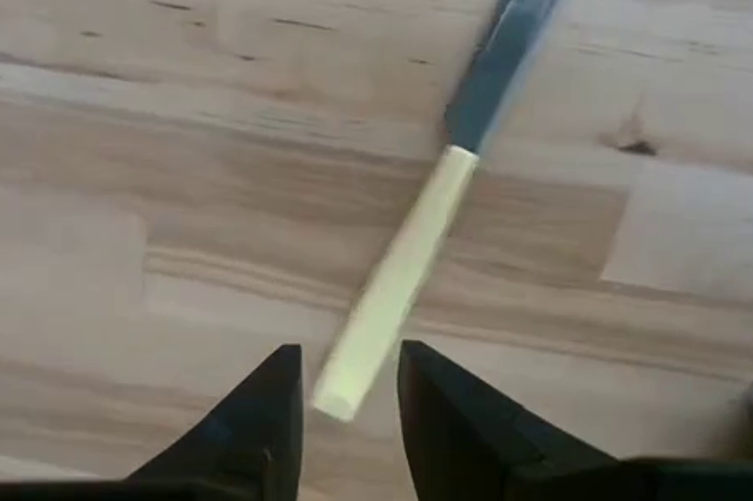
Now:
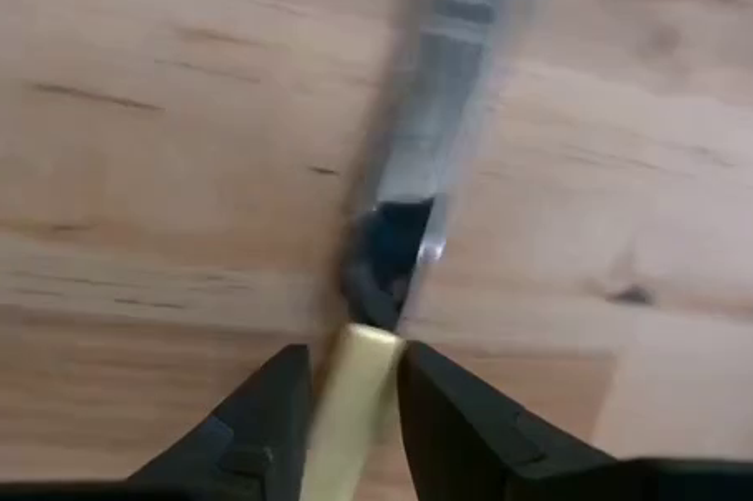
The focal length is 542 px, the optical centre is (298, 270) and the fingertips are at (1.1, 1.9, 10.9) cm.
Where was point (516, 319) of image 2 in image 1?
[552, 159]
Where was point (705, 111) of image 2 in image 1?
[694, 15]
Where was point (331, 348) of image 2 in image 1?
[428, 167]
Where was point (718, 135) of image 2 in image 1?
[704, 30]
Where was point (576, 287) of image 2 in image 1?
[595, 140]
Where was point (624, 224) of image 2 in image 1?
[629, 96]
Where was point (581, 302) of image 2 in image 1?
[598, 151]
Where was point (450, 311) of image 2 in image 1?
[508, 149]
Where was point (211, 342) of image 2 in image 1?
[353, 159]
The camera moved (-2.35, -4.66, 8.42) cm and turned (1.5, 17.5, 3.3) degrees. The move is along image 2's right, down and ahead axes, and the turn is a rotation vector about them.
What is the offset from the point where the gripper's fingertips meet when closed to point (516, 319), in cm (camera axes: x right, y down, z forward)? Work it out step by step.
In image 1: (552, 159)
Lens distortion: small
Corrected for the turn = (552, 159) rotated by (-1.5, -17.5, -3.3) degrees = (364, 174)
Parallax in x = 364 − 516 = -152 px
Pixels from centre = 364 − 298 = 66 px
Depth = (focal length × move right − pixels from centre × move ahead) / parallax = (542 × (-2.35) − 66 × 8.42) / (-152) = (-1273.7 − 555.72) / (-152) = -1829.42 / (-152) = 12.0 cm
Right of the camera = (x − centre x) × depth / focal length = (516 − 298) × 12.0 / 542 = 4.8 cm
Down from the camera = (y − centre y) × depth / focal length = (319 − 270) × 12.0 / 542 = 1.1 cm
Offset = (right, down, depth) − fingertips = (4.8, 1.1, 12.0) − (1.1, 1.9, 10.9) = (3.7, -0.8, 1.1) cm
Between the fingers? maybe
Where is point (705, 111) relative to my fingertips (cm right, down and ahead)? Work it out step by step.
In image 1: (694, 15)
Lens distortion: small
Corrected for the turn = (694, 15) rotated by (-1.5, -17.5, -3.3) degrees = (467, 53)
Parallax in x = 467 − 705 = -238 px
Pixels from centre = 467 − 298 = 169 px
Depth = (focal length × move right − pixels from centre × move ahead) / parallax = (542 × (-2.35) − 169 × 8.42) / (-238) = (-1273.7 − 1422.98) / (-238) = -2696.68 / (-238) = 11.3 cm
Right of the camera = (x − centre x) × depth / focal length = (705 − 298) × 11.3 / 542 = 8.5 cm
Down from the camera = (y − centre y) × depth / focal length = (111 − 270) × 11.3 / 542 = -3.3 cm
Offset = (right, down, depth) − fingertips = (8.5, -3.3, 11.3) − (1.1, 1.9, 10.9) = (7.4, -5.2, 0.4) cm
Between the fingers? no
